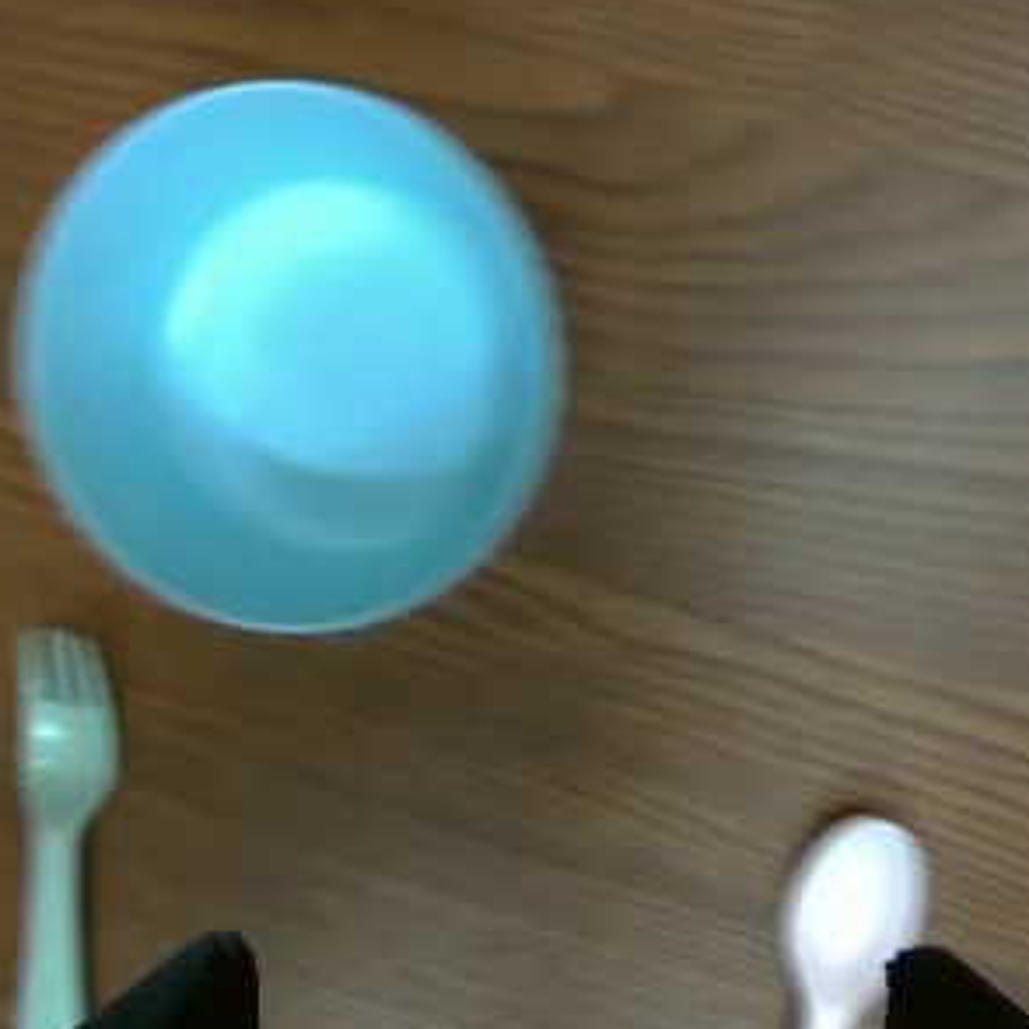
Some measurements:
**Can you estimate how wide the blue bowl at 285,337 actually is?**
12.6 cm.

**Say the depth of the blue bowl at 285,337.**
29.5 cm.

